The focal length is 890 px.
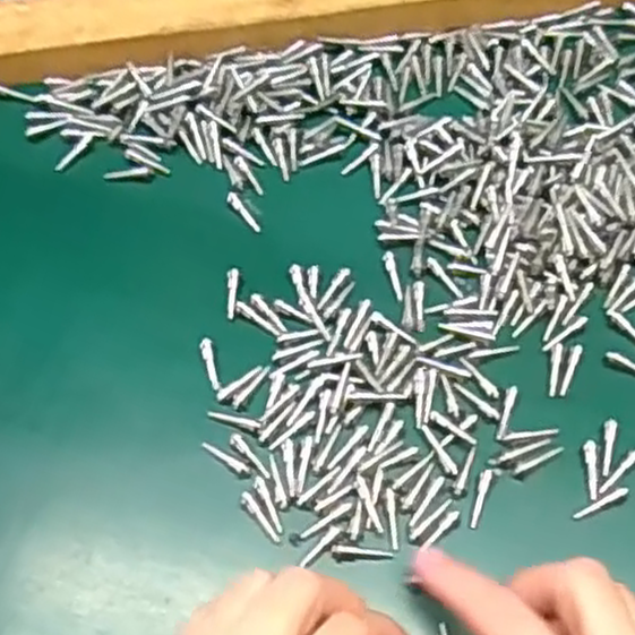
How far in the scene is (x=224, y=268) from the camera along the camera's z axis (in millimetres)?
416

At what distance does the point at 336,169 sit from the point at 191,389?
5.33 inches

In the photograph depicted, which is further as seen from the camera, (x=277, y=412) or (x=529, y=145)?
(x=529, y=145)

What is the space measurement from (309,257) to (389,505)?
4.89 inches

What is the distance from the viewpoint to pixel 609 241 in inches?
16.22

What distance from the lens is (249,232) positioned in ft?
1.400

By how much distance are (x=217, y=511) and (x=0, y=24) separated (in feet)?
0.910

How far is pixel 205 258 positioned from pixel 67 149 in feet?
0.318

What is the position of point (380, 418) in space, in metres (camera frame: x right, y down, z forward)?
(0.027, 0.043, 0.379)

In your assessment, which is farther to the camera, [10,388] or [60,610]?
[10,388]

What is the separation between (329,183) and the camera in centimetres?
44.0

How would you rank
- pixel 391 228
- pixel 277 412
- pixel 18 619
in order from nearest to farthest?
1. pixel 18 619
2. pixel 277 412
3. pixel 391 228

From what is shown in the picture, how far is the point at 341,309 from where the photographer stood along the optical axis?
40.5 cm

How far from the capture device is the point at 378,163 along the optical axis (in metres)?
0.443

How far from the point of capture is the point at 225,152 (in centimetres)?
44.4

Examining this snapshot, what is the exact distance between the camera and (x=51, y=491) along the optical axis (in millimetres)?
369

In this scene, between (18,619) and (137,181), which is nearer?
(18,619)

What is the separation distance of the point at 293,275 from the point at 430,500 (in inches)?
4.78

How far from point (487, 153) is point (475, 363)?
0.365 feet

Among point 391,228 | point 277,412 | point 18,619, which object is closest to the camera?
point 18,619

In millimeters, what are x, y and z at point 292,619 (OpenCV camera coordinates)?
(-8, 103, 299)

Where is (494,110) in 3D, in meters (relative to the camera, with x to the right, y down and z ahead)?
(0.088, -0.103, 0.450)

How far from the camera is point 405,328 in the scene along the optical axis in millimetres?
401
